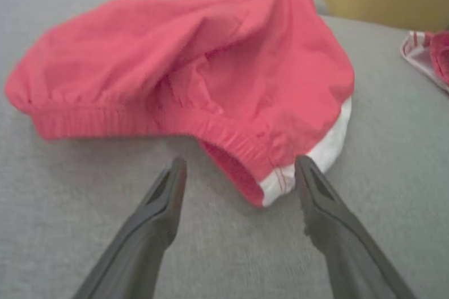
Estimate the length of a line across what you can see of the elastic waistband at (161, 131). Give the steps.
Physical size ~ 11.4 cm
Edges: (51, 111), (268, 152)
Size in the image = sqrt((268 - 51)**2 + (152 - 111)**2) = 221 px
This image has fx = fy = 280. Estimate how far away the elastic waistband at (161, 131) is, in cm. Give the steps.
Depth = focal length * physical size / size in the image = 280 * 11.4 / 221 = 14.4 cm
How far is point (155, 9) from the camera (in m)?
0.23
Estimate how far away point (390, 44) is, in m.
0.42
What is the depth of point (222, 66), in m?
0.21
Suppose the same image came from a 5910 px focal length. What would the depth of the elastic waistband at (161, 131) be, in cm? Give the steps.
Depth = focal length * physical size / size in the image = 5910 * 11.4 / 221 = 304.9 cm
